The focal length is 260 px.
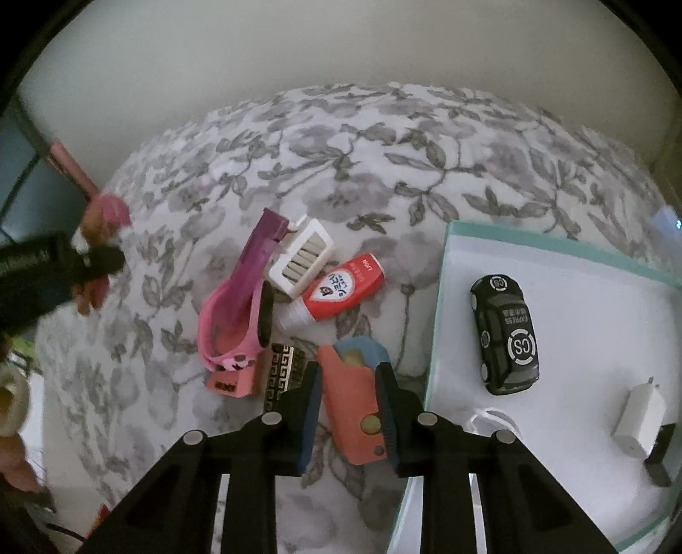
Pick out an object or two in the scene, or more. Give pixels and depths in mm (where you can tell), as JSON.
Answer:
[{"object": "pink eraser", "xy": [230, 382], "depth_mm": 146}, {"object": "black toy car", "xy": [505, 337], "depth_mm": 117}, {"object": "red tube", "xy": [341, 290], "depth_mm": 160}, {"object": "white charger", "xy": [640, 414]}]

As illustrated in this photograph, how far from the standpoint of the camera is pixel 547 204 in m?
0.174

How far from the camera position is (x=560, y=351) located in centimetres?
12.8

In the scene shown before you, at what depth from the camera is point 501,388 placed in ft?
0.385

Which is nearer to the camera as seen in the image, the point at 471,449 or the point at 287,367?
the point at 471,449

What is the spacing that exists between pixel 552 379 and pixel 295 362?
0.538ft

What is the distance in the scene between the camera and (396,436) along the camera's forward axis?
73 mm

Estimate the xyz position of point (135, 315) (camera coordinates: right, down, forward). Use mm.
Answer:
(-229, 16, 218)

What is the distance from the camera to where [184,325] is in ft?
0.646

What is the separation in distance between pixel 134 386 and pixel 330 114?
39.4cm

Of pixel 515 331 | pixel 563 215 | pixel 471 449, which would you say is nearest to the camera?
pixel 471 449

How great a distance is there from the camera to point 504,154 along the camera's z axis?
0.203 metres

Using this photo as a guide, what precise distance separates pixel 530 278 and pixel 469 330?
0.209ft

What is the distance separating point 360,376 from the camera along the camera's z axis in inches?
5.27

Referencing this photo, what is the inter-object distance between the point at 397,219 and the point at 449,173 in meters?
0.074

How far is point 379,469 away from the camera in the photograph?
0.130 m

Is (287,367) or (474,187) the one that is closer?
(287,367)

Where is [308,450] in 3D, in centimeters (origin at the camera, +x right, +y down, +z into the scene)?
(-1.2, 4.7, 7.3)
